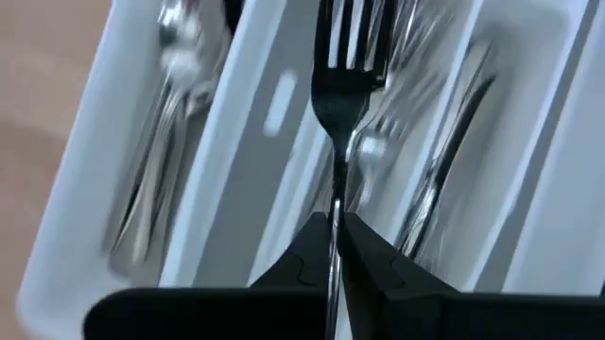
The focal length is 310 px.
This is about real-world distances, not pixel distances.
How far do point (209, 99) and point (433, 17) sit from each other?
14.3 cm

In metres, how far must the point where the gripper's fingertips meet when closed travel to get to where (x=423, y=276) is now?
0.048

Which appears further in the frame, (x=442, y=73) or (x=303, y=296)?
(x=442, y=73)

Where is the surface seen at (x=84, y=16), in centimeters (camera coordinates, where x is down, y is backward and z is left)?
(-10.2, -19.9, 14.4)

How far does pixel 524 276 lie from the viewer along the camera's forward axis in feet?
0.658

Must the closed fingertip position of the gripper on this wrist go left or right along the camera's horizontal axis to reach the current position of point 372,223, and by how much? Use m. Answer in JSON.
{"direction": "right", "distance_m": 0.033}

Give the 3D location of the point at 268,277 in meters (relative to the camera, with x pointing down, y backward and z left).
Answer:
(0.022, -0.062, 0.007)

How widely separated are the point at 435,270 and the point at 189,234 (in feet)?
0.523

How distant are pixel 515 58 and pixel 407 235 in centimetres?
12.7

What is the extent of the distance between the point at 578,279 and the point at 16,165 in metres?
0.363

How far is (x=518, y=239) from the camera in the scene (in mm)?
197

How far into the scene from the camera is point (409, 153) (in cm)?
18.6

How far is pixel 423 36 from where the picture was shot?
0.188 meters

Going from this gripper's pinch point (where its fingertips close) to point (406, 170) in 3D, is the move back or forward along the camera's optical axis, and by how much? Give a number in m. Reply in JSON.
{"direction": "forward", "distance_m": 0.076}

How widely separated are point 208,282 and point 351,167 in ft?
0.405

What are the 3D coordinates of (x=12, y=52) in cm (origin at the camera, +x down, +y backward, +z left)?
(-7.7, -19.6, 18.9)

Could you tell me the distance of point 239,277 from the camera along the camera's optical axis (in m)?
0.210

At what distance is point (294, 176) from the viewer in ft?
0.669

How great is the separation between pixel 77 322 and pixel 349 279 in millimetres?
171

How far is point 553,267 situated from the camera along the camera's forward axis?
192mm

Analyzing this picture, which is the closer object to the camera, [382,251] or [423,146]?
[382,251]

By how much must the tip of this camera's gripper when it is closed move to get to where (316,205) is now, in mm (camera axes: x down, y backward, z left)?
(4, -93, 3)

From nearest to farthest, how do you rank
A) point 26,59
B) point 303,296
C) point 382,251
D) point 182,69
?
point 303,296 → point 382,251 → point 182,69 → point 26,59

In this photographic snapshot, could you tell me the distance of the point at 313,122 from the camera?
0.205 meters

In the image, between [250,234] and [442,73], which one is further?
[250,234]

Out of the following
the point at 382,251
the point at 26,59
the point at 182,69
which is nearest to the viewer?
the point at 382,251

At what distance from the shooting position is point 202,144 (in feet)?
0.569
